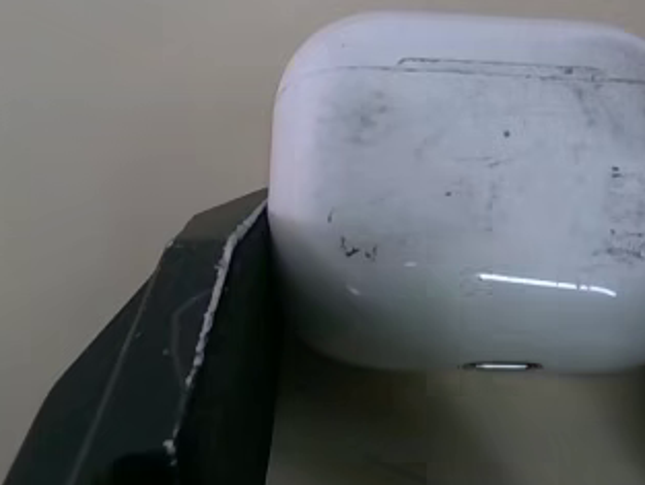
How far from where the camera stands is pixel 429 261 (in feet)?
0.263

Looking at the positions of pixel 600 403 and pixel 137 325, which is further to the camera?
pixel 600 403

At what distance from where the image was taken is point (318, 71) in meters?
0.088

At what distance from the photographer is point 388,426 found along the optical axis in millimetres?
96

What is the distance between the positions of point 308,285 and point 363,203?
10 mm

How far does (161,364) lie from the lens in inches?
2.64

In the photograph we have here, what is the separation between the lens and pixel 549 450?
94mm

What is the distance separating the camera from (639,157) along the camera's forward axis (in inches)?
3.28

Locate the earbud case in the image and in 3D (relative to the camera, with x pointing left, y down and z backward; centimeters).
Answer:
[491,197], at (-1.7, -0.5, -8.2)

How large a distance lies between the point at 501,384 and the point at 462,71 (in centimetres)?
3.8

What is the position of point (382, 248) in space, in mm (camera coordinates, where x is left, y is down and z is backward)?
(-6, 0, -81)

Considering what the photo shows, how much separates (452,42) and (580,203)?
0.079ft

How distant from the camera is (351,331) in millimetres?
83

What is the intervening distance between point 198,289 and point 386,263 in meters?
0.019

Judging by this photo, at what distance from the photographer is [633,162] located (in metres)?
0.083

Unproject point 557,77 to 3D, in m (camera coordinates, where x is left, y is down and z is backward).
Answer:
(-0.026, -0.019, -0.088)

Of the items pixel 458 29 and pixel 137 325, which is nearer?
pixel 137 325
